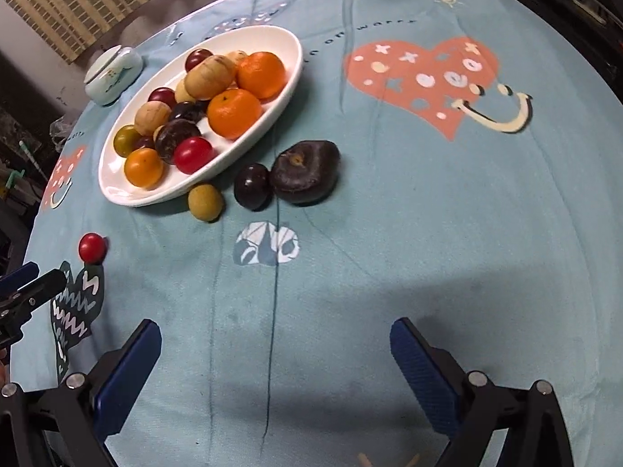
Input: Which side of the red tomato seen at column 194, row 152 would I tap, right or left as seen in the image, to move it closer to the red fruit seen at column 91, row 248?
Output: right
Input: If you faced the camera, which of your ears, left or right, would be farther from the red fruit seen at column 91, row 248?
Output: left
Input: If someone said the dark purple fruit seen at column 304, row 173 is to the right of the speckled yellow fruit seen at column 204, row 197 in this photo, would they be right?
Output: yes
